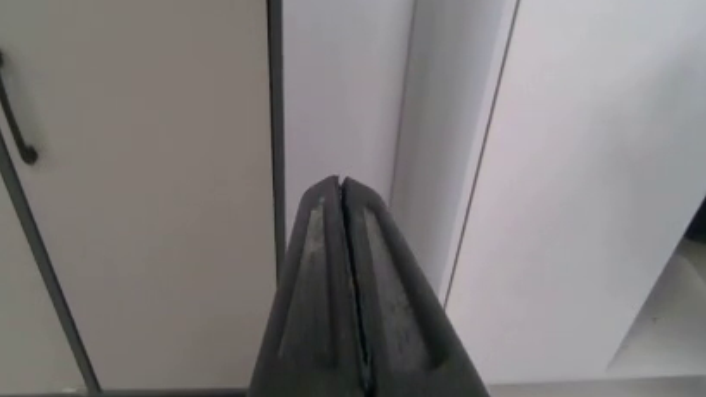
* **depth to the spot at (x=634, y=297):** 21.7 in
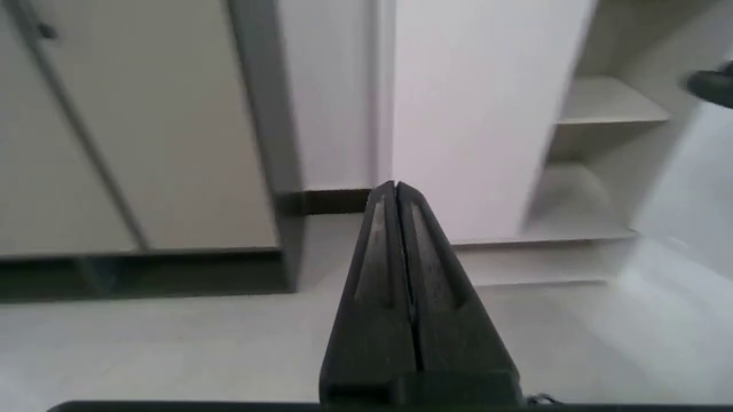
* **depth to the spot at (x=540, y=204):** 23.9 in
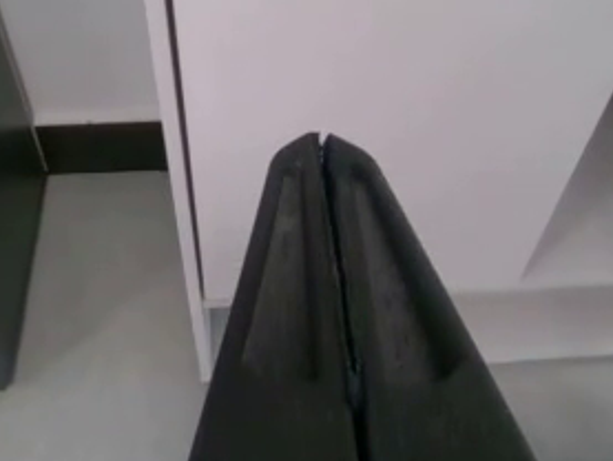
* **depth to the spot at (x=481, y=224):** 15.7 in
